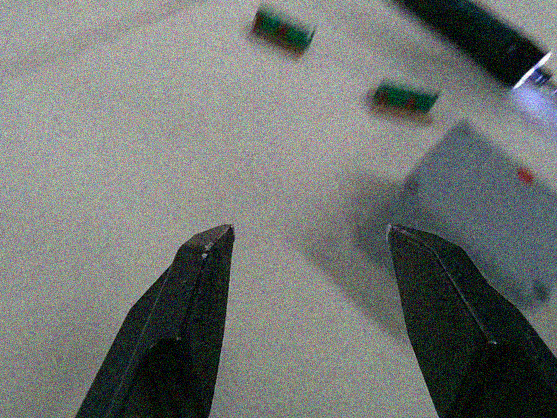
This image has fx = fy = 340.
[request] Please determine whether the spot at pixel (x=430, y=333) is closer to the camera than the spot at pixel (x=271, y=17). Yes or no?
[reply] yes
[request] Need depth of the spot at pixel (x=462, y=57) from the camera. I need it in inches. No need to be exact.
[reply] 15 in
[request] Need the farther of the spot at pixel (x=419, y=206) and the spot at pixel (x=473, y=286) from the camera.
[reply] the spot at pixel (x=419, y=206)
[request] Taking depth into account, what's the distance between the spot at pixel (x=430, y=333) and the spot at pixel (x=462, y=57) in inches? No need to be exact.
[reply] 16 in
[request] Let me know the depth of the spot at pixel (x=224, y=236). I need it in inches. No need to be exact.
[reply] 3 in
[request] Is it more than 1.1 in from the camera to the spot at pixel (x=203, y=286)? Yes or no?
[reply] yes
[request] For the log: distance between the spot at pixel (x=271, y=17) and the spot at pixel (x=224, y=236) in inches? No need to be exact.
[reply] 10 in
